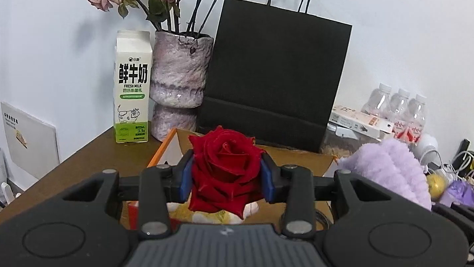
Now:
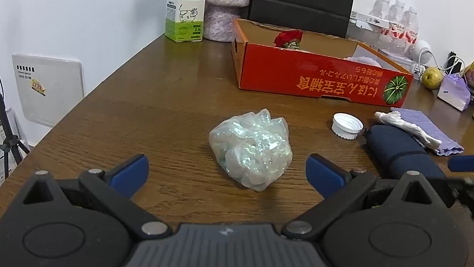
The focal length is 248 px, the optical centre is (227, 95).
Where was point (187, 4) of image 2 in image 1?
[126, 104]
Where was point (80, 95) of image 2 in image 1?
[56, 158]
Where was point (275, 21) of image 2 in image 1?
[230, 127]
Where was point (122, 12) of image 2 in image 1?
[88, 87]
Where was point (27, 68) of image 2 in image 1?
[12, 118]
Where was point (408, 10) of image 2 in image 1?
[414, 99]
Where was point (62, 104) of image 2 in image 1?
[41, 161]
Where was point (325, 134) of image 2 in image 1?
out of view
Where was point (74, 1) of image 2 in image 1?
[49, 66]
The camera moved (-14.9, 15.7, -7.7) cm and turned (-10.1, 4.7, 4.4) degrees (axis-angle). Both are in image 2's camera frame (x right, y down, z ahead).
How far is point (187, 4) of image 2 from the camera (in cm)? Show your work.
Same point in image 1: (126, 104)
Lens distortion: too large to triangulate
Depth ~ 52.1 cm
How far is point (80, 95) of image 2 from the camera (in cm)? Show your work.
Same point in image 1: (56, 158)
Lens distortion: too large to triangulate
Depth ~ 81.6 cm
